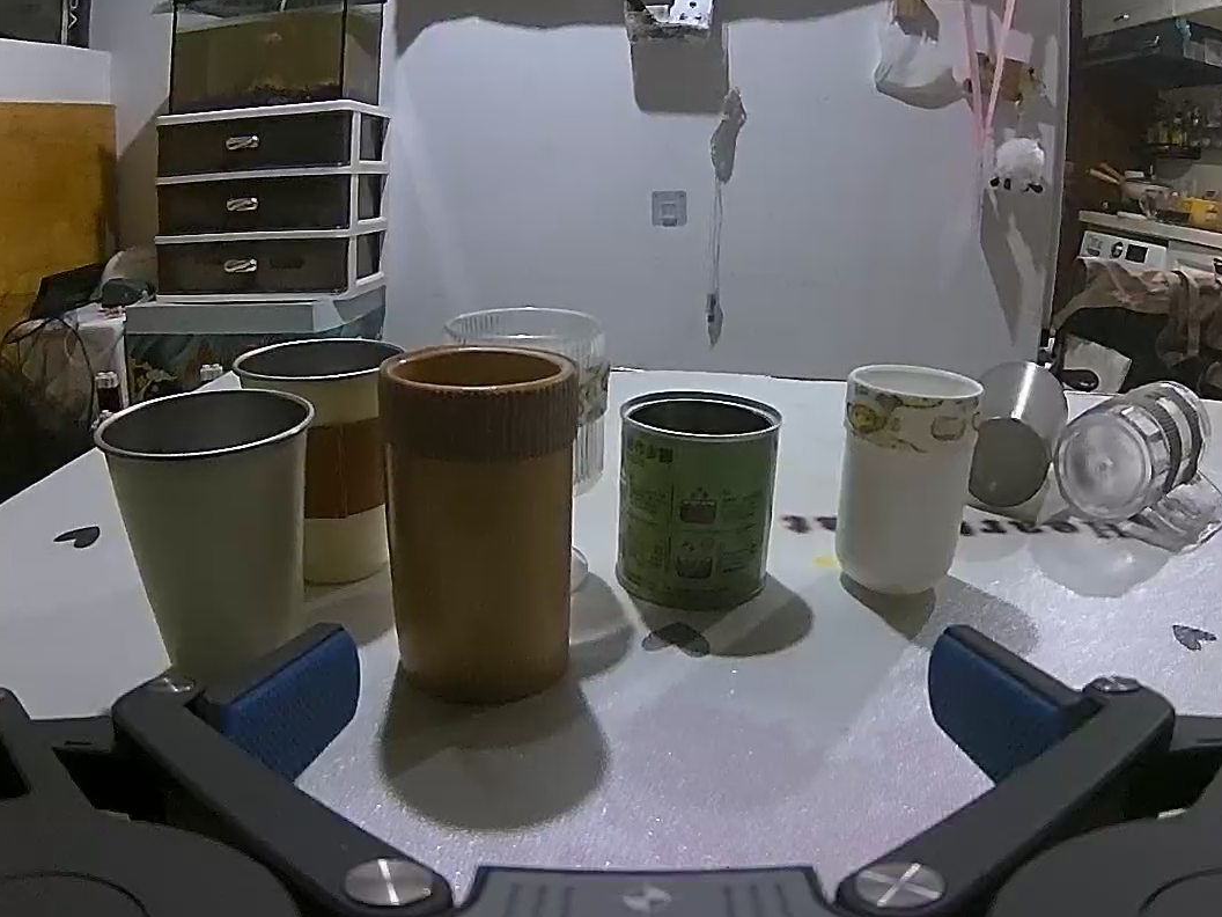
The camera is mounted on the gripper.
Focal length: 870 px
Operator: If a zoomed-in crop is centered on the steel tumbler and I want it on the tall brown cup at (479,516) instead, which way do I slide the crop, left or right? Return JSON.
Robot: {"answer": "right"}
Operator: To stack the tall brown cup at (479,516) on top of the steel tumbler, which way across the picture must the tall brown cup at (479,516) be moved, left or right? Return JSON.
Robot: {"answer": "left"}
